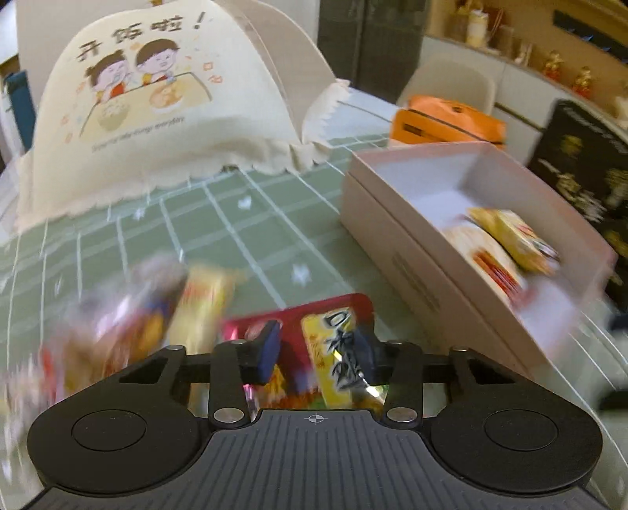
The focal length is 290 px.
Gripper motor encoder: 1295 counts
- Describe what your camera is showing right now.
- My black gripper is over a table with a green checked cloth, where there are packaged snacks, a pink box with two packets inside, and a cream fabric cover with cartoon children on it.
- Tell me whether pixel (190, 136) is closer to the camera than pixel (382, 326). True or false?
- False
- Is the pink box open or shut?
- The pink box is open.
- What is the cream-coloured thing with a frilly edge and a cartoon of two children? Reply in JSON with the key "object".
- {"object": "fabric cover"}
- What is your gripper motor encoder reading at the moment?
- My gripper motor encoder reads 1295 counts.
